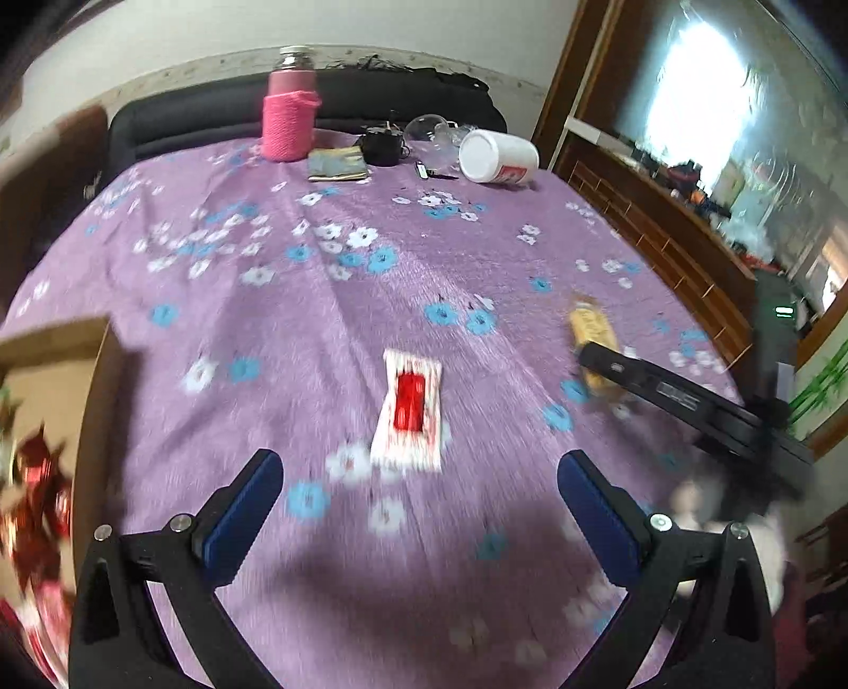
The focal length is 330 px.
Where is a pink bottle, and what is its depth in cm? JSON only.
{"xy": [290, 112], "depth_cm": 33.2}
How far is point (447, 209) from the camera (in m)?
0.365
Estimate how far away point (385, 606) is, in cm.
12.1
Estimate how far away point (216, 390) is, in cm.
16.6
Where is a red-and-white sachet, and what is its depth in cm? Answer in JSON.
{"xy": [409, 411], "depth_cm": 18.5}
